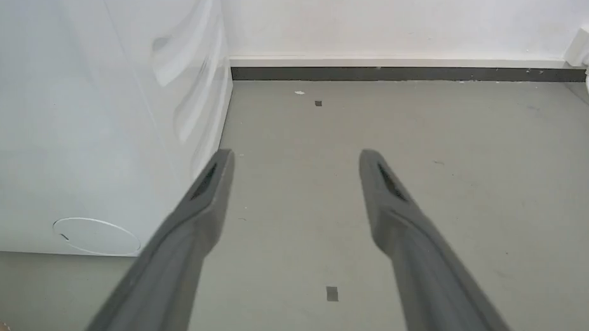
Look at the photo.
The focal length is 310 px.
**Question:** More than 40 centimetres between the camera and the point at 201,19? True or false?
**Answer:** True

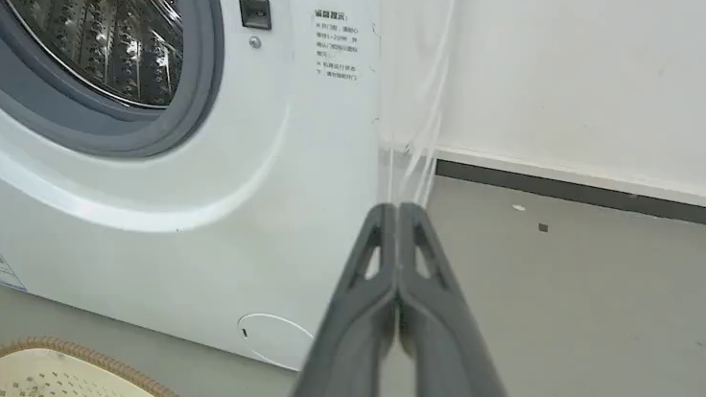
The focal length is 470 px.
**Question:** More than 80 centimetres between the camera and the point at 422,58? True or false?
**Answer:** False

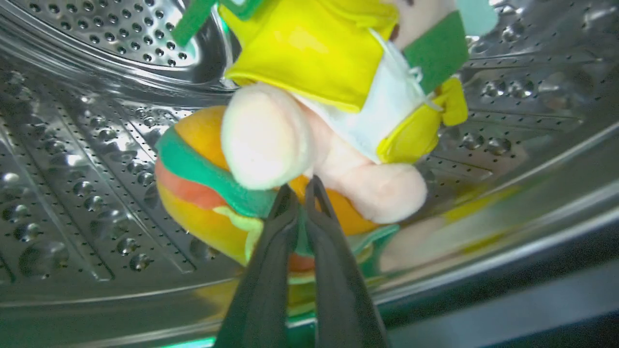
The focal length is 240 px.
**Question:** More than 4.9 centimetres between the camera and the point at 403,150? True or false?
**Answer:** True

